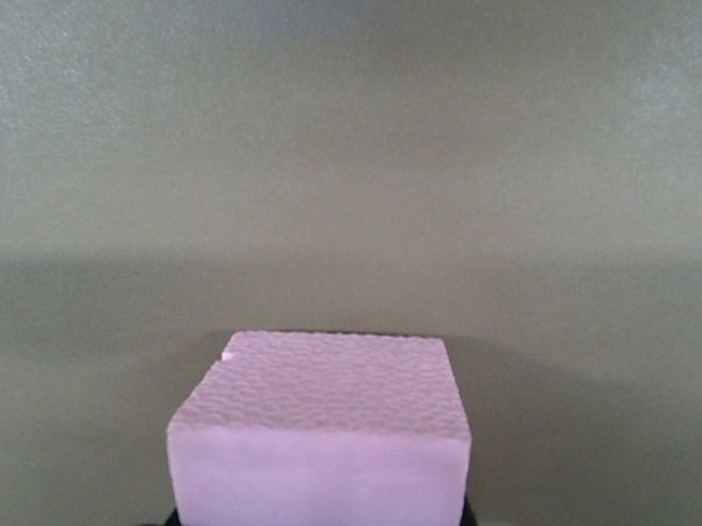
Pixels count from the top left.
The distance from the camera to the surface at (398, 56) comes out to 15.9 centimeters.
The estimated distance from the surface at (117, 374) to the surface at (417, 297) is 9.7 centimeters.
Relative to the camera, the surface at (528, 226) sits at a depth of 16.5 centimeters.
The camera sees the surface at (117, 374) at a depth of 18.0 centimeters.
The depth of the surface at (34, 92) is 16.8 centimeters.
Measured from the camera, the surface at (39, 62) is 16.6 centimeters away.
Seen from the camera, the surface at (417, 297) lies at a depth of 17.0 centimeters.
